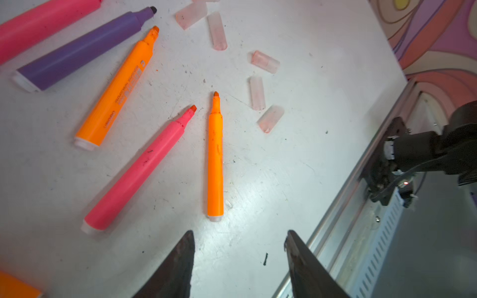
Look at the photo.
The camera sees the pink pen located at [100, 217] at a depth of 11.8 cm.
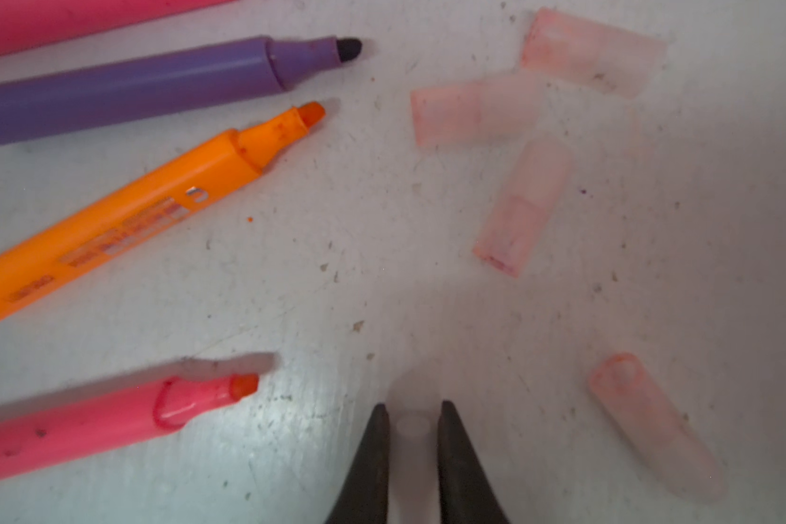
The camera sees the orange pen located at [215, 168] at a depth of 8.9 cm.
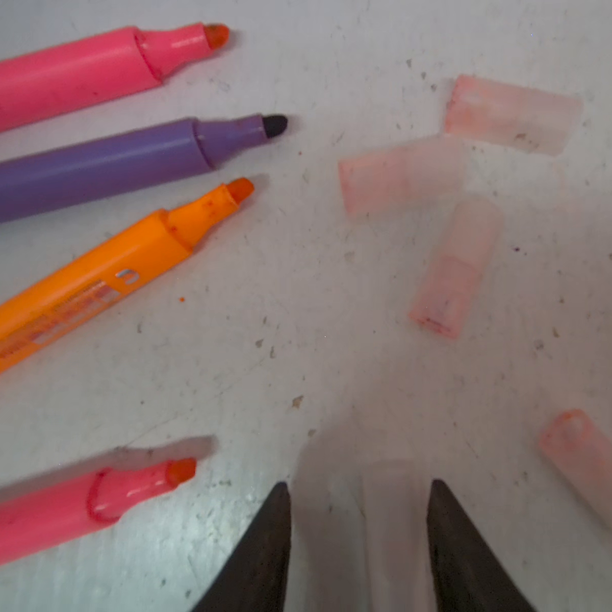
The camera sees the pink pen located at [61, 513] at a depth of 9.0 cm.
